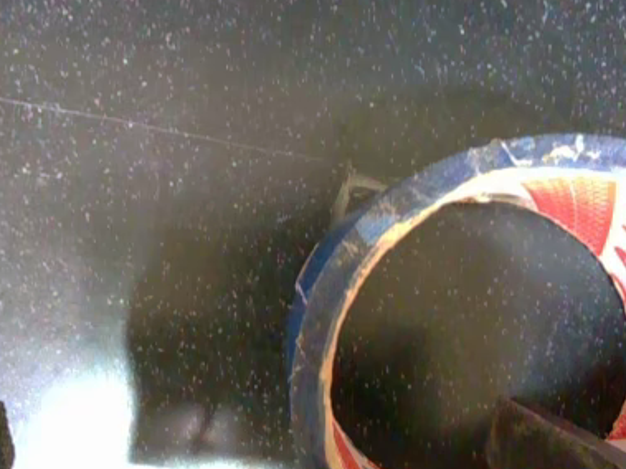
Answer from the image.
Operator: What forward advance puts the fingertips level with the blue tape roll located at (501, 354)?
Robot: About 3.2 centimeters
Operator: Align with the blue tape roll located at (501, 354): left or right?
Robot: Right
